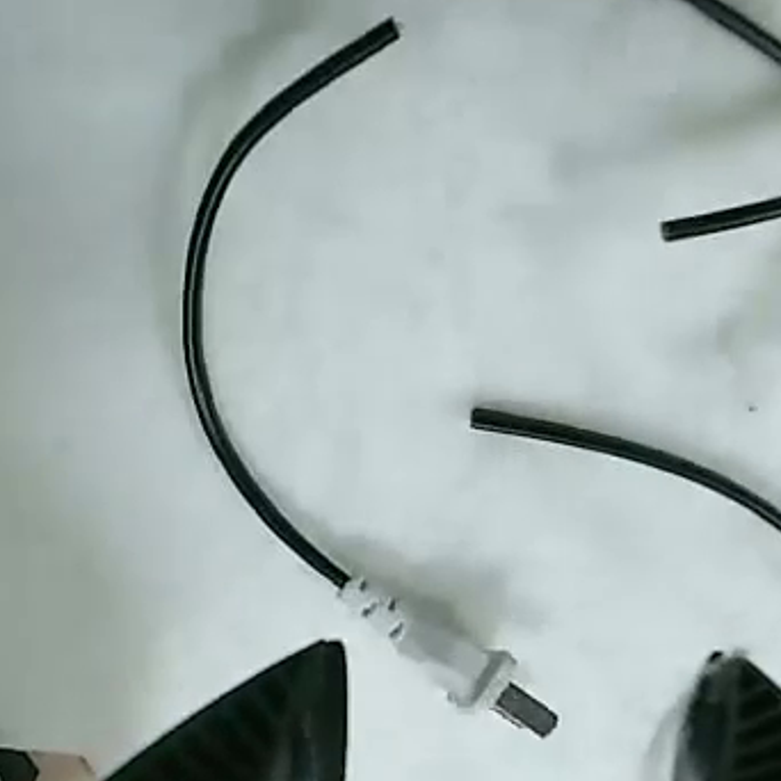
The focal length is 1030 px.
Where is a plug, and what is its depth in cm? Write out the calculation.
Position in the image: (476, 677)
Edge pixels: (357, 614), (555, 717)
Span in pixels = √((555 − 357)² + (717 − 614)²) = 223 px
Physical span ≈ 5.0 cm
Distance from the camera = focal length × physical span / span in pixels = 1030 × 5.0 / 223 = 23.1 cm
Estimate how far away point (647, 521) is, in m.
0.22
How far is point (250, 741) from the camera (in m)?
0.11
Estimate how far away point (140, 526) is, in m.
0.21
